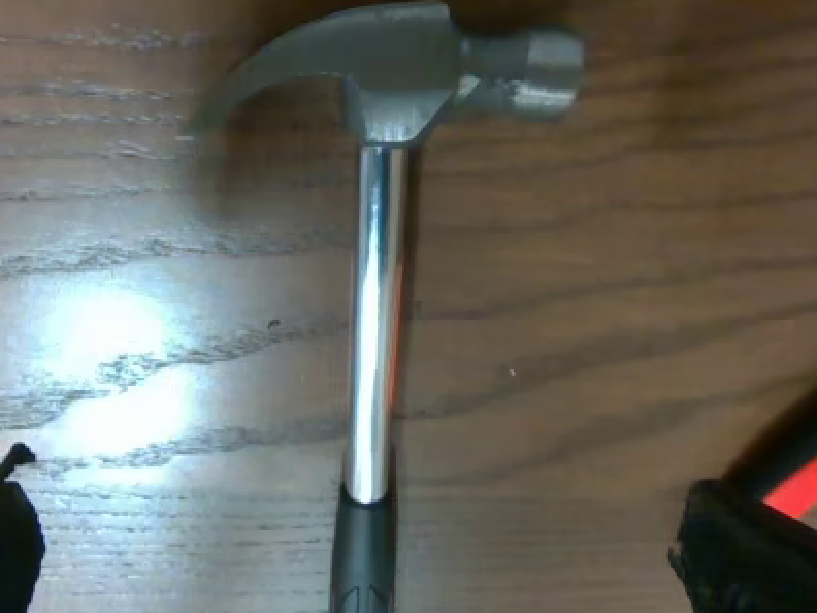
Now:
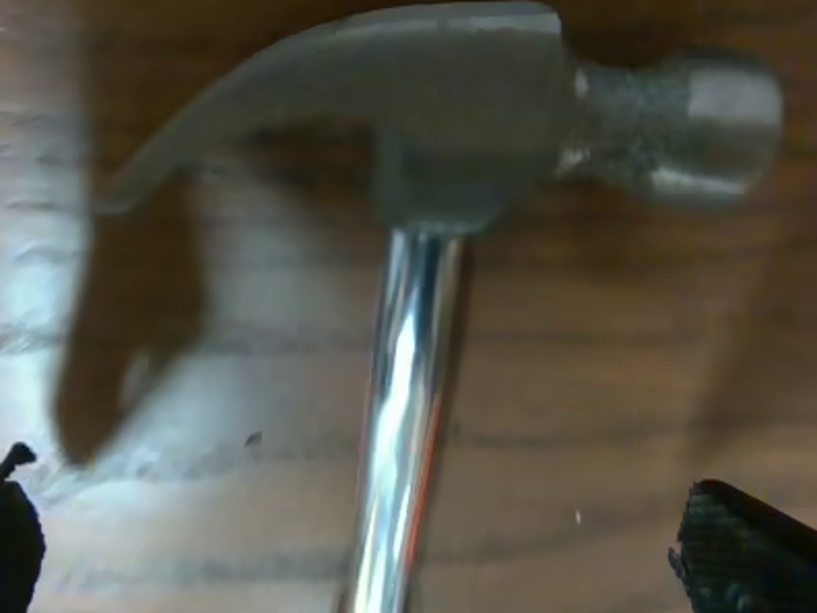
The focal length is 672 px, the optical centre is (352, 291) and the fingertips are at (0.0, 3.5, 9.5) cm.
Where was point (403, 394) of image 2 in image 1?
[377, 278]
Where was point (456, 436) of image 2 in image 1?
[419, 312]
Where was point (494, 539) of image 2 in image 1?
[454, 396]
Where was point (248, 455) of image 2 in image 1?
[270, 337]
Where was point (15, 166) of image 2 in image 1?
[114, 128]
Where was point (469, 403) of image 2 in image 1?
[426, 285]
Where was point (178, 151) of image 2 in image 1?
[222, 110]
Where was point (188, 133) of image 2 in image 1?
[228, 95]
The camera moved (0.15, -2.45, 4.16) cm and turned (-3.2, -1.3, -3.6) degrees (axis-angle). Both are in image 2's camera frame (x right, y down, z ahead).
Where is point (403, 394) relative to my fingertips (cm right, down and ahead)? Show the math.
In image 1: (377, 278)
Lens distortion: small
Without the rotation = (377, 278) rotated by (3.2, 1.3, 3.6) degrees = (394, 242)
Shift in y = 242 − 394 = -152 px
Pixels from centre = 242 − 291 = -49 px
Depth = (focal length × move down − pixels from centre × move ahead) ÷ shift = (672 × (-2.45) − (-49) × 4.16) ÷ (-152) = (-1646.4 − (-203.84)) ÷ (-152) = -1442.56 ÷ (-152) = 9.5 cm
Right of the camera = (x − centre x) × depth ÷ focal length = (403 − 352) × 9.5 ÷ 672 = 0.7 cm
Down from the camera = (y − centre y) × depth ÷ focal length = (394 − 291) × 9.5 ÷ 672 = 1.5 cm
From the fingertips = (right, down, depth) − fingertips = (0.7, 1.5, 9.5) − (0.0, 3.5, 9.5) = (0.7, -2.0, 0.0) cm
If I closed now, would that point be between the fingertips? no
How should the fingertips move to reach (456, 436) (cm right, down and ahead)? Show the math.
In image 1: (419, 312)
Lens distortion: small
Without the rotation = (419, 312) rotated by (3.2, 1.3, 3.6) degrees = (434, 279)
Shift in y = 279 − 436 = -157 px
Pixels from centre = 279 − 291 = -12 px
Depth = (focal length × move down − pixels from centre × move ahead) ÷ shift = (672 × (-2.45) − (-12) × 4.16) ÷ (-157) = (-1646.4 − (-49.92)) ÷ (-157) = -1596.48 ÷ (-157) = 10.2 cm
Right of the camera = (x − centre x) × depth ÷ focal length = (456 − 352) × 10.2 ÷ 672 = 1.6 cm
Down from the camera = (y − centre y) × depth ÷ focal length = (436 − 291) × 10.2 ÷ 672 = 2.2 cm
From the fingertips = (right, down, depth) − fingertips = (1.6, 2.2, 10.2) − (0.0, 3.5, 9.5) = (1.6, -1.3, 0.7) cm
If I closed now, would that point be between the fingertips? maybe
